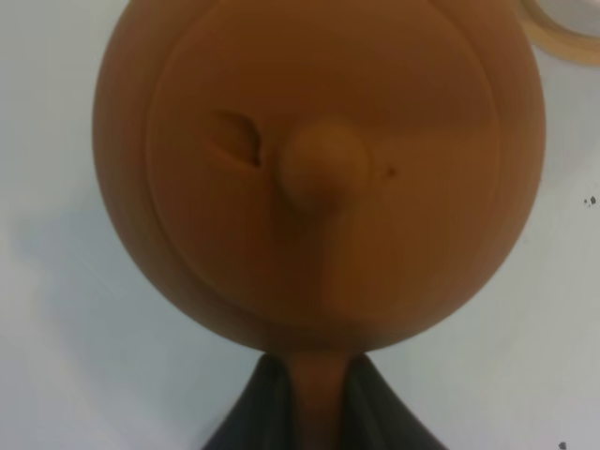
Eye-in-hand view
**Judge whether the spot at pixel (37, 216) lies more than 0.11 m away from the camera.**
Yes

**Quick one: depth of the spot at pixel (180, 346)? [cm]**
Around 26.0 cm

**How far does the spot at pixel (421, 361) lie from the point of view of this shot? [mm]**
Around 248 mm

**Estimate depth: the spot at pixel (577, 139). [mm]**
Around 215 mm

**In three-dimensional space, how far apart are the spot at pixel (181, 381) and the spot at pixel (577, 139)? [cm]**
Around 19.5 cm

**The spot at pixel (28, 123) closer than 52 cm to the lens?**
Yes

